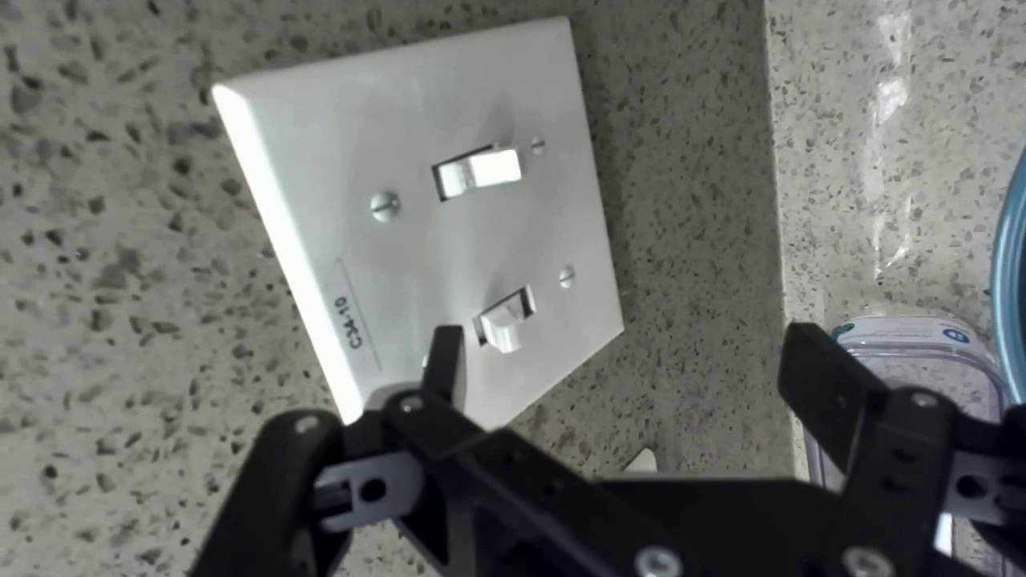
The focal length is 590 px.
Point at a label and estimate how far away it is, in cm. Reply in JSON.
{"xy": [350, 327], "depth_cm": 14.4}
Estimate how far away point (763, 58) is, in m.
0.295
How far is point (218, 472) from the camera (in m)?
0.130
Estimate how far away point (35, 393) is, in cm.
10.6
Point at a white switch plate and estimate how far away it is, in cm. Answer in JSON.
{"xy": [343, 125], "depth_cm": 13.8}
